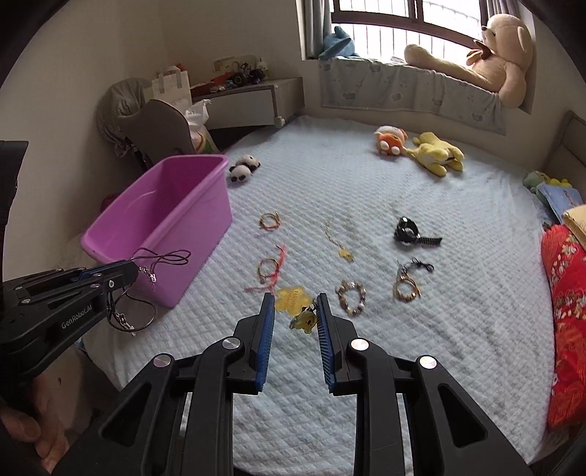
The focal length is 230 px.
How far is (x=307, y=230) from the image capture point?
0.56m

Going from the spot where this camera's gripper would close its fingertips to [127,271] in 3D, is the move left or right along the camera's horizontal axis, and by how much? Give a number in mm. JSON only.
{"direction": "left", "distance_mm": 139}

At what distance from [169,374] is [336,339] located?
0.06m

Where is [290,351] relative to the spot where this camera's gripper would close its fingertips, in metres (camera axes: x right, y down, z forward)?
(-0.007, 0.140, 0.237)

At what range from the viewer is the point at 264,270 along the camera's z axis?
0.49m

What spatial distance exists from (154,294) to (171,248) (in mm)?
106

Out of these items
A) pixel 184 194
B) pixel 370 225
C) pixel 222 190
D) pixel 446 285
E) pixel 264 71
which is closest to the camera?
pixel 446 285

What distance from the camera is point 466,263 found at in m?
0.45

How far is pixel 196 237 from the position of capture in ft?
1.49

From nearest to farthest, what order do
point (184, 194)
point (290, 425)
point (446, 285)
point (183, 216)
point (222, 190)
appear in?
point (290, 425) → point (183, 216) → point (446, 285) → point (222, 190) → point (184, 194)

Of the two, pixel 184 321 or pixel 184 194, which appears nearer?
pixel 184 321

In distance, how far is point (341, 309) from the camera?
1.353 feet

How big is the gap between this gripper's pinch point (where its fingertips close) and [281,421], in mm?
284

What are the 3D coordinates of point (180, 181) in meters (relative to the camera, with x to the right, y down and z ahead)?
(-0.331, -0.201, 0.578)

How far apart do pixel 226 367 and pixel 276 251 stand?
458 millimetres

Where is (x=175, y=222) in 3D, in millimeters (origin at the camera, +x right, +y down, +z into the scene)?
(-210, -49, 358)

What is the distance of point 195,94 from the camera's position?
0.94 metres

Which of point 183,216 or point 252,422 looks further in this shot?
point 183,216

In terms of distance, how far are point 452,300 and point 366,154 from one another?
0.66 m

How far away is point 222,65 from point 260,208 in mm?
1230

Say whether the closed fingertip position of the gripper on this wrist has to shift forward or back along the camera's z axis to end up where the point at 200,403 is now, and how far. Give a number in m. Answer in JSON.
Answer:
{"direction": "back", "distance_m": 0.082}

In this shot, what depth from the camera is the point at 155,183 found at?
528mm

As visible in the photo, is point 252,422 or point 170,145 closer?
point 252,422

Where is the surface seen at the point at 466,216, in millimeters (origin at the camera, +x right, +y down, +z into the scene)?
(545, -106, 557)

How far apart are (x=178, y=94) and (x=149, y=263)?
992 mm

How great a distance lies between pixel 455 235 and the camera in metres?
0.51

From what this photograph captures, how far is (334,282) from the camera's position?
45.6cm
